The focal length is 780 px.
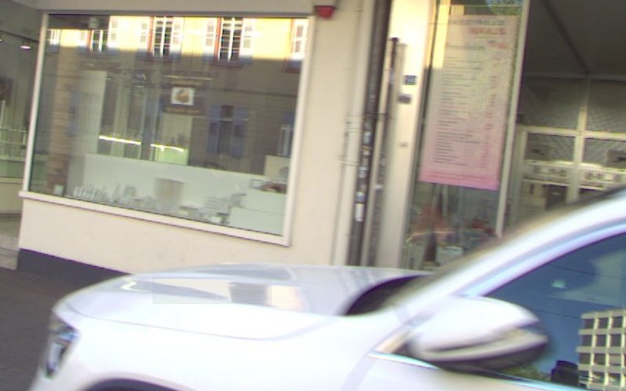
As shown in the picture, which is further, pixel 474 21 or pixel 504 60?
pixel 474 21

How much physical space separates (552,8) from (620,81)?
353 centimetres

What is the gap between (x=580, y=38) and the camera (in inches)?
312

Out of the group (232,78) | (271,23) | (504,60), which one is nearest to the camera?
(504,60)

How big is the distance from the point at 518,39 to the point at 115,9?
3621 millimetres

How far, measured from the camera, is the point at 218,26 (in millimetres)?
7086

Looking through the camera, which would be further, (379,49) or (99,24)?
(99,24)

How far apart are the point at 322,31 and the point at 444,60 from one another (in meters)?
1.05

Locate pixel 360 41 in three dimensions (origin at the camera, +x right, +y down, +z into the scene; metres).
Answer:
(0.37, -1.20, 6.37)

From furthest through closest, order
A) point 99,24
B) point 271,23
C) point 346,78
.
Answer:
point 99,24
point 271,23
point 346,78

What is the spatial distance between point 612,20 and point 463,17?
1241 mm

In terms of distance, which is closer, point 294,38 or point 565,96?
point 294,38

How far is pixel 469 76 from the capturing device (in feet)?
20.1

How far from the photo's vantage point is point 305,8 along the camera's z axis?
644 centimetres

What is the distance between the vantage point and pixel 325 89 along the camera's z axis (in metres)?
6.52

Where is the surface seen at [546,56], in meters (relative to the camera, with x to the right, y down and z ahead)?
(2.53, -1.49, 9.05)

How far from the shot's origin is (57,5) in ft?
24.3

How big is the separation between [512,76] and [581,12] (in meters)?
1.34

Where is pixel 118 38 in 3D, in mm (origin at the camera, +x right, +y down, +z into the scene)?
(-2264, -1761, 8757)

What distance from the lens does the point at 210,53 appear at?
10.1m

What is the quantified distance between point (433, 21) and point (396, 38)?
312 mm

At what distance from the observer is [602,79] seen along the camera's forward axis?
32.6 ft

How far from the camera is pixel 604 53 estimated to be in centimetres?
858
